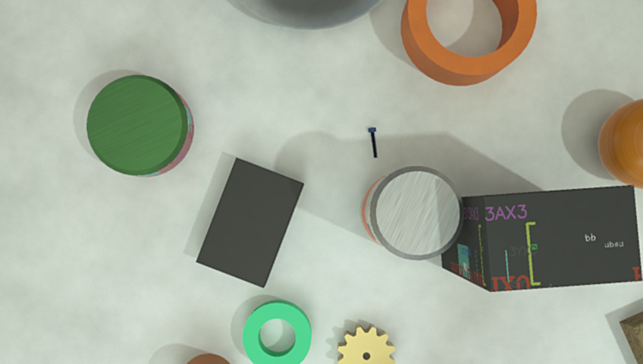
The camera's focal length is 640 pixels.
> The box seen at (547, 239) is how far from the camera? No need to be exact.
16 in.
> Is the spot at pixel (387, 231) nearer to the camera than the spot at pixel (161, 214), or the other way round?
The spot at pixel (387, 231).
> Say the depth of the spot at pixel (383, 116). No need to be exact.
22 in.
> The can seen at (139, 126) — depth? No need to be exact.
21 in.
> Please report the distance between the lens and the spot at pixel (431, 217). No need to be exact.
17 in.
> What is the Euclidean distance between the box seen at (547, 239) and the can seen at (139, 126)? No need to be exact.
13 in.
> Out of the spot at pixel (275, 202) and the spot at pixel (469, 228), which one is the farther away?
The spot at pixel (275, 202).
> How far away does the spot at pixel (177, 230) sit from the point where this was shot? No need to be exact.
22 in.
